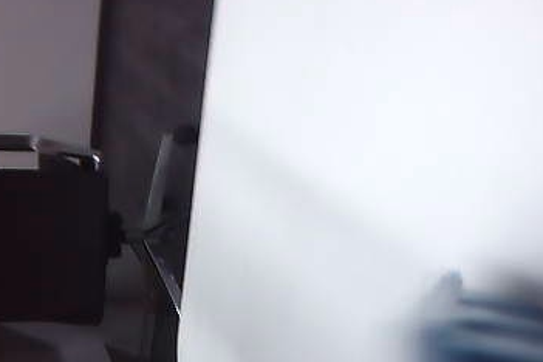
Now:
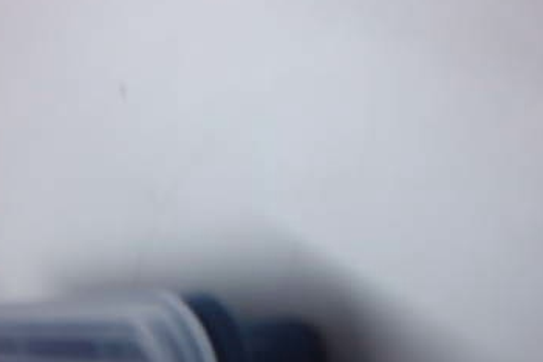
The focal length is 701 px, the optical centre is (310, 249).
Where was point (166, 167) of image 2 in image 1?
out of view
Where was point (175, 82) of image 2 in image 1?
out of view
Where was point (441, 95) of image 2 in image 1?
out of view
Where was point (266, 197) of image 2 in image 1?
out of view
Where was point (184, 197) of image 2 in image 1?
out of view
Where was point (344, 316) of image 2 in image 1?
out of view
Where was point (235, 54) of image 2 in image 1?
out of view
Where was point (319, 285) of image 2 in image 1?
out of view
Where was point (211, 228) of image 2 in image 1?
out of view
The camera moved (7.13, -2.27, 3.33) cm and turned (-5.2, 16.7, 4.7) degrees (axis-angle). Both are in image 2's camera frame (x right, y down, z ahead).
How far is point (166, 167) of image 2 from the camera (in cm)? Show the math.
Match in image 1: out of view, so can't triangulate
Depth by eye ~ 15.6 cm
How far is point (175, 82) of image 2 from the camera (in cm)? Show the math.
Match in image 1: out of view, so can't triangulate
Depth by eye ~ 15.1 cm
